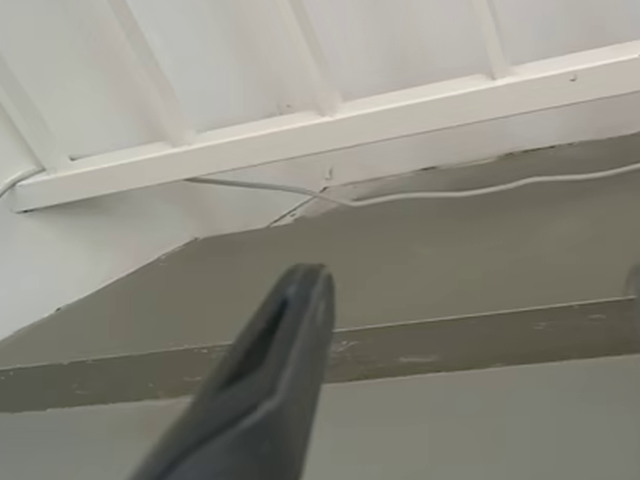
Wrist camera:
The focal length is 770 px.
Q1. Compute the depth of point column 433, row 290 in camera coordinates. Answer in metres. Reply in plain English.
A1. The z-distance from the camera to point column 433, row 290 is 0.810 metres.

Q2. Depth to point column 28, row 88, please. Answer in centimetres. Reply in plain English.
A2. In this image, the depth of point column 28, row 88 is roughly 99.6 centimetres.

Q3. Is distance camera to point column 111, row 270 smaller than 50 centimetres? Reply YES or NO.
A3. NO

